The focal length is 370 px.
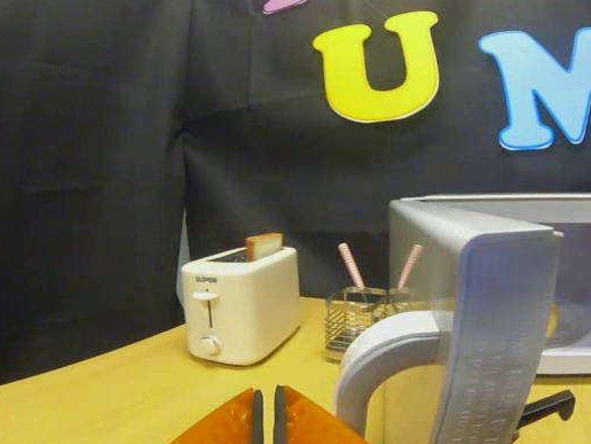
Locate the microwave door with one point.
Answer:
(485,343)

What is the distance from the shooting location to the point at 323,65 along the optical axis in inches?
32.41

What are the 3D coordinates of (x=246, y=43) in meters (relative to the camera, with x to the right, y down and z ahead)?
(-0.128, -0.578, 0.939)

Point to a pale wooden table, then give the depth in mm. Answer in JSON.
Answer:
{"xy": [125, 412], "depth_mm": 336}

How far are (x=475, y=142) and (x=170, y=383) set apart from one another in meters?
0.70

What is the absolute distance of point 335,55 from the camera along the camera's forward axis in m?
0.81

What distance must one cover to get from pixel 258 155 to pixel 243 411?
846 mm

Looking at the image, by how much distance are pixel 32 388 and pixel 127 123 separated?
736 millimetres

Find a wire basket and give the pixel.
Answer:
(361, 316)

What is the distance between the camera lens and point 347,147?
2.643 feet

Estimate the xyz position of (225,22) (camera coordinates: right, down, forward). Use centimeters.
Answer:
(-20.2, -70.1, 98.0)

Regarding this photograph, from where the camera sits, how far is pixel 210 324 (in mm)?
463

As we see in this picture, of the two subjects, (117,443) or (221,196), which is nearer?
(117,443)

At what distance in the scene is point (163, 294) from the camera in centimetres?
90.9

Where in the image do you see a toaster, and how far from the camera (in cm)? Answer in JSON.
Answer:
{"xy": [243, 302], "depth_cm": 45.5}

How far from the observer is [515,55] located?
0.58 metres

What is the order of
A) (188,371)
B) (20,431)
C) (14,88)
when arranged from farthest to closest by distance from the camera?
(14,88) → (188,371) → (20,431)

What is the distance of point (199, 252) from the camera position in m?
1.01

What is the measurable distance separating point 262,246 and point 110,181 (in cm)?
49.6

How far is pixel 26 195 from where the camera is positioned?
0.64 meters

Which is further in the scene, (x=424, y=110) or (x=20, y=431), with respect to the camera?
(x=424, y=110)
